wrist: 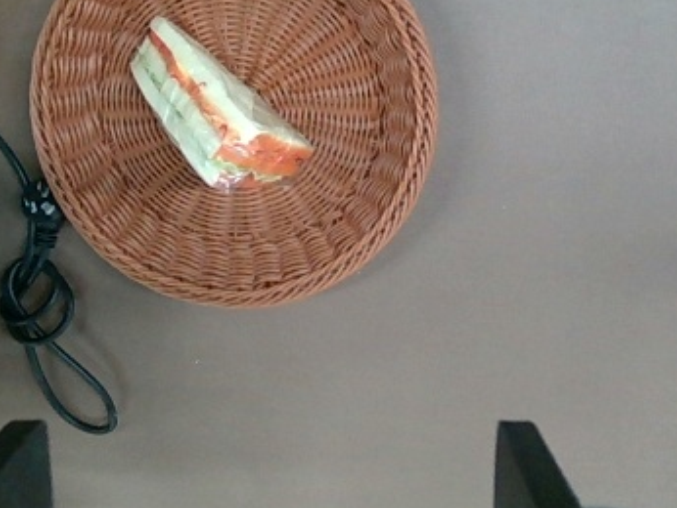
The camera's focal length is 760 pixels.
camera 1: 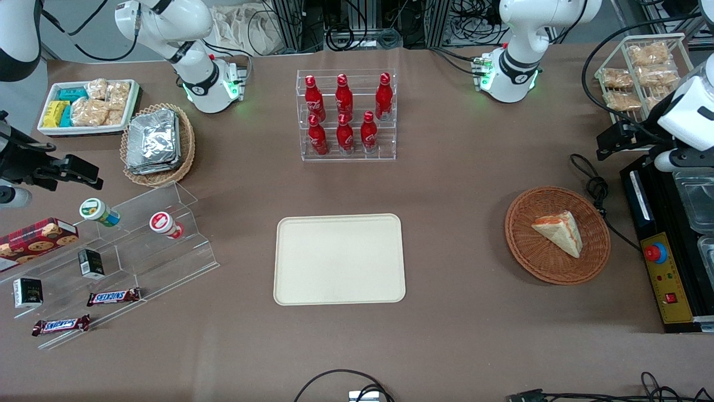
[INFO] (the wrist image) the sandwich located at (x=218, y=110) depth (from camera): 47.9cm
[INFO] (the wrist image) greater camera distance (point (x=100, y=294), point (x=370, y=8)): point (x=100, y=294)
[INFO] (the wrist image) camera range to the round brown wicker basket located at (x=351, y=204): 58.9cm
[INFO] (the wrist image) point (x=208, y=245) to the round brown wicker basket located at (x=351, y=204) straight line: 11.8cm
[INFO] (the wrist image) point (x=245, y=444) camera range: 67.6cm
